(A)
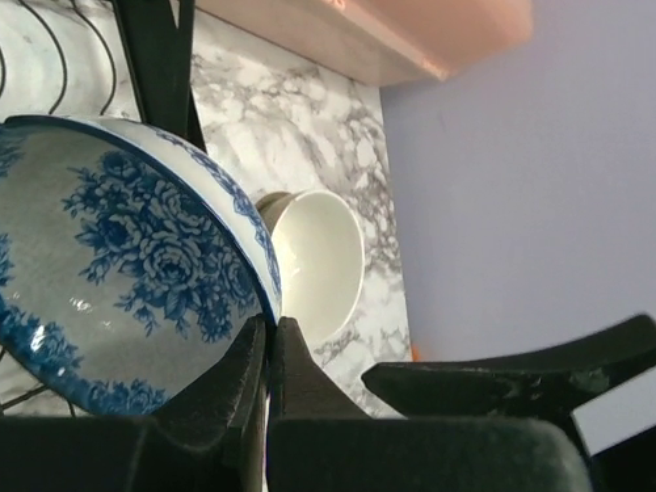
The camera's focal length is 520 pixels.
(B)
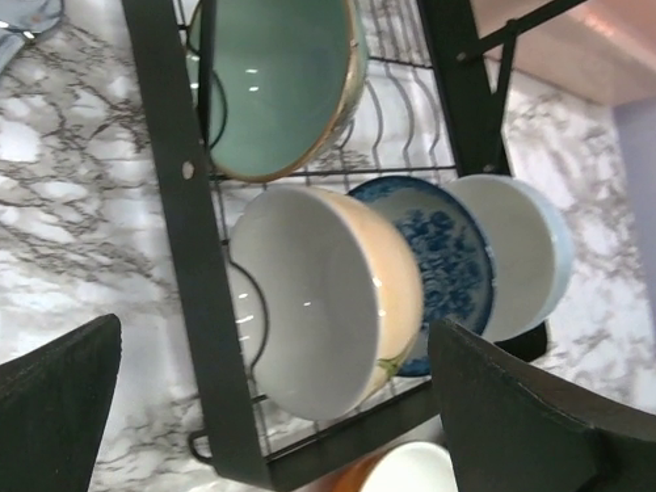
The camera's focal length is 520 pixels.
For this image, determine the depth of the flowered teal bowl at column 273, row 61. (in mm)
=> 291 mm
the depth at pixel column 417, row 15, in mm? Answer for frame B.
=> 504 mm
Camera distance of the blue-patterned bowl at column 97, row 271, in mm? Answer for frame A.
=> 179 mm
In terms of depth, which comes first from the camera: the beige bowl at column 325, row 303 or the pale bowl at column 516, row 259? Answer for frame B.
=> The beige bowl
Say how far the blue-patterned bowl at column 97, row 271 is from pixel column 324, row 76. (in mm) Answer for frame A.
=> 494 mm
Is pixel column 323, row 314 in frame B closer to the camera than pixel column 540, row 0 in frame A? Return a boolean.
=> True
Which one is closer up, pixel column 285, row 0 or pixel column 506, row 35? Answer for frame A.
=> Pixel column 285, row 0
